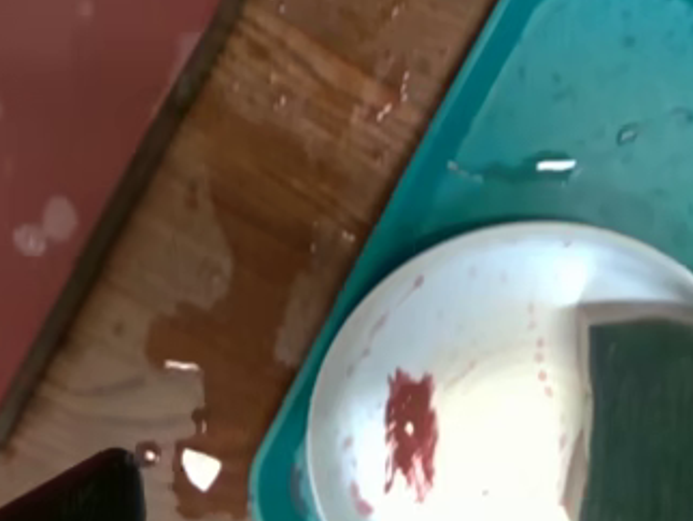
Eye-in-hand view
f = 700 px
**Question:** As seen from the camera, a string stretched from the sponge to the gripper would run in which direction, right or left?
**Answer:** left

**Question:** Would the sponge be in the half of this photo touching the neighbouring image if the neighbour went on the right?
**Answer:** yes

